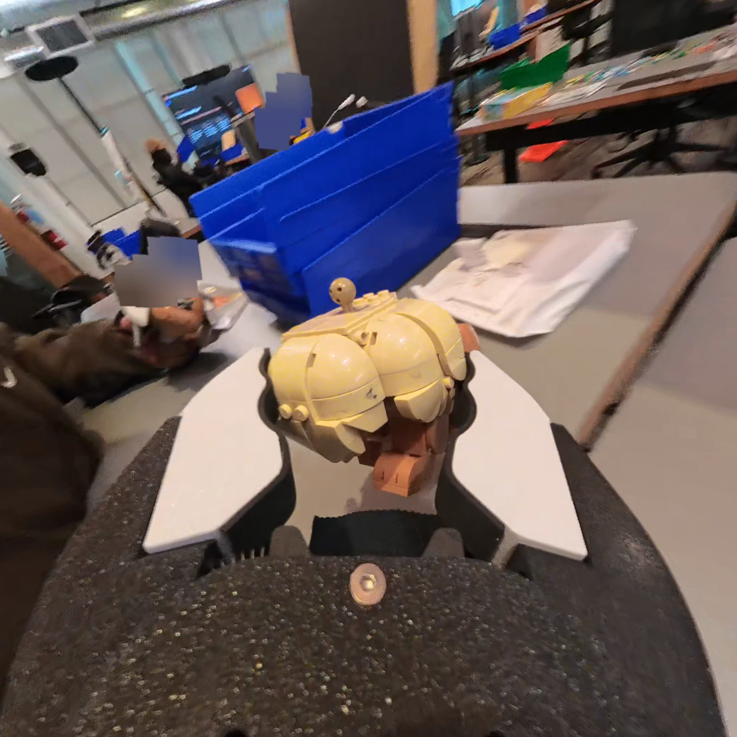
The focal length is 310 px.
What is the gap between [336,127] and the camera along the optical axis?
1.588ft

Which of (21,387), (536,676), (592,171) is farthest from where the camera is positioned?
(592,171)

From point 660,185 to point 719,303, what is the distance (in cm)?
17.1

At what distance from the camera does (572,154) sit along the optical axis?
2.62 m

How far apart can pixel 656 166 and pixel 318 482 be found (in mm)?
2905

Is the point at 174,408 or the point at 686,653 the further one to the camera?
the point at 174,408

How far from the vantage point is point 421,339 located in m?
0.10

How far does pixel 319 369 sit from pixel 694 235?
0.42 m

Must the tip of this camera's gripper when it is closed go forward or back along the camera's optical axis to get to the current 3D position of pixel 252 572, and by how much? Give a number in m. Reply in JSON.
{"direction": "back", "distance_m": 0.094}

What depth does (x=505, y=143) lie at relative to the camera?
155.8 cm

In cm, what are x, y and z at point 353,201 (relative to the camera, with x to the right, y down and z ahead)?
(-1.6, -17.2, 31.9)

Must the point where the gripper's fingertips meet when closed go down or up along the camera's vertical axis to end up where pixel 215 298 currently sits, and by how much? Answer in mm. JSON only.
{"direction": "up", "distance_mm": 123}

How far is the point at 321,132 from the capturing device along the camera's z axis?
0.47 metres

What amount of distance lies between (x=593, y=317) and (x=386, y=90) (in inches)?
21.18

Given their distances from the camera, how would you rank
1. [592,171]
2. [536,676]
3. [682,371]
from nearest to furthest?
1. [536,676]
2. [682,371]
3. [592,171]

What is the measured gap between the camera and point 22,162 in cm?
397.0

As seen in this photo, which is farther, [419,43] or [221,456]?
[419,43]

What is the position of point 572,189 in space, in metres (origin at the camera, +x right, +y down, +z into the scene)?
(0.302, -0.264, 0.457)

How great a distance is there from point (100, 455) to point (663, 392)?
0.61 m

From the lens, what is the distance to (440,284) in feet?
1.23

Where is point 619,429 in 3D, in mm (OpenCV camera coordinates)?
(223, 54, 275)

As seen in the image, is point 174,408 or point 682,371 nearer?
point 682,371

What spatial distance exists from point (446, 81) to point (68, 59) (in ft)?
11.10

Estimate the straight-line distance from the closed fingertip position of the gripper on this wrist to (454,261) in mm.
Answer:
306

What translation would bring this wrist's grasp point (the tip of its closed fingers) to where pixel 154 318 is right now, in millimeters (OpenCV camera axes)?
(-227, -45, 184)

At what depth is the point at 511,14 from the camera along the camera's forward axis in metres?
4.73

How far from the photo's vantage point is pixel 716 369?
283 mm
